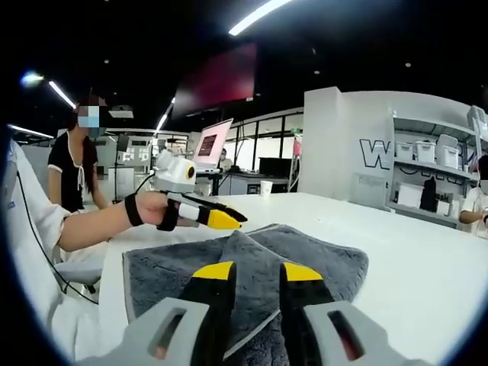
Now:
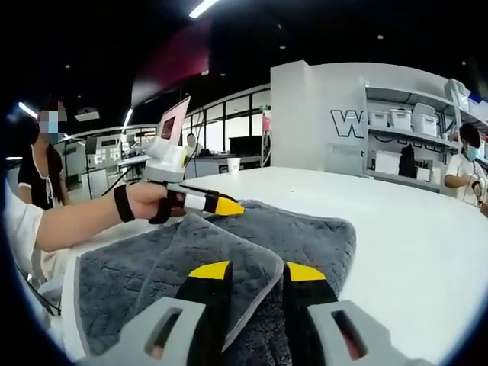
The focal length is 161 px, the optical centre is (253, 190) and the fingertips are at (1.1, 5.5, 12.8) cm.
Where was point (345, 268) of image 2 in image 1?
[356, 286]
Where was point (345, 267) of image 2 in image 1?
[357, 286]
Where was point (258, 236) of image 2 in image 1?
[290, 256]
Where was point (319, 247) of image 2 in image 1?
[338, 269]
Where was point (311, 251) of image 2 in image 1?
[331, 271]
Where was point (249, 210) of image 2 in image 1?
[284, 234]
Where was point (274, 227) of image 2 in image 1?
[304, 250]
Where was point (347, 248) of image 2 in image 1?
[359, 272]
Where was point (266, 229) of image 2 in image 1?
[297, 251]
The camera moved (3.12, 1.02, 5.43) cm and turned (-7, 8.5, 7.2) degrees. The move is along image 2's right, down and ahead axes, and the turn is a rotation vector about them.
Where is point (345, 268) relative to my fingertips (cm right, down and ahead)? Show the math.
In image 1: (356, 286)
Lens distortion: too large to triangulate
Depth by eye ≈ 14.0 cm
Right of the camera ≈ 10.0 cm
Down from the camera ≈ 8.5 cm
From the fingertips = (right, down, depth) - fingertips = (10.0, 8.5, 14.0) - (1.1, 5.5, 12.8) = (8.9, 3.0, 1.2) cm
Is that point where the fingertips would close? no
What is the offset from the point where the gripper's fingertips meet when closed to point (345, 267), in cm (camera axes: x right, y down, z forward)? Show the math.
In image 1: (357, 286)
Lens distortion: too large to triangulate
Depth by eye ≈ 14.1 cm
Right of the camera ≈ 10.2 cm
Down from the camera ≈ 8.4 cm
From the fingertips = (right, down, depth) - fingertips = (10.2, 8.4, 14.1) - (1.1, 5.5, 12.8) = (9.1, 2.9, 1.3) cm
Is that point where the fingertips would close? no
